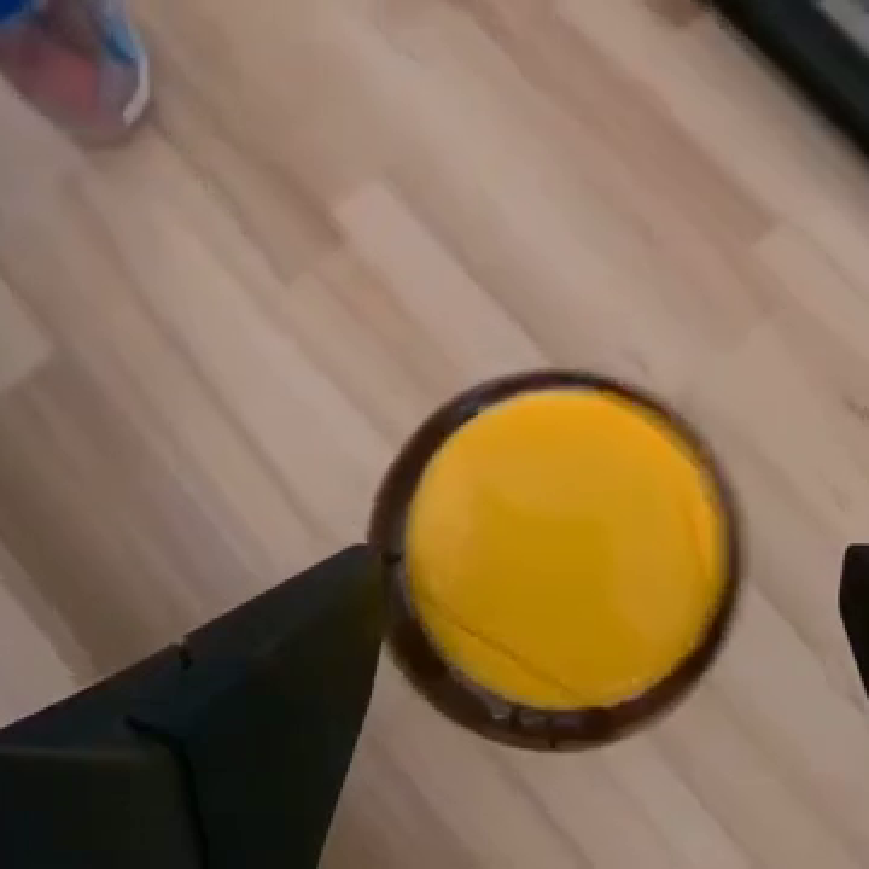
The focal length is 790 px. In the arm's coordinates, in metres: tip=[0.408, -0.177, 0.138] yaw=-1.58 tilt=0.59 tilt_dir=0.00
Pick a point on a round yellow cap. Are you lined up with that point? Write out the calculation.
Round yellow cap: at (568, 517)
Going straight down, the gripper lands at: (623, 579)
Error right in the image ≈ -0.008 m
Error up in the image ≈ 0.009 m
Image right, in the arm's axes = (cos(yaw), sin(yaw)) = (cos(-1.58), sin(-1.58)) = (-0.009, -1.000)
Image up, in the arm's axes = (-sin(yaw), cos(yaw)) = (1.000, -0.009)
Move = error right × image right + error up × image up = -0.008 × (-0.009, -1.000) + 0.009 × (1.000, -0.009) = (0.009, 0.008) m
Goal = tip + move = (0.408, -0.177) + (0.009, 0.008) = (0.417, -0.169) m
Length of the move = √(0.009² + 0.008²) = 0.012 m
Lined up (within 0.02 m)? 0.012 < 0.02, so yes
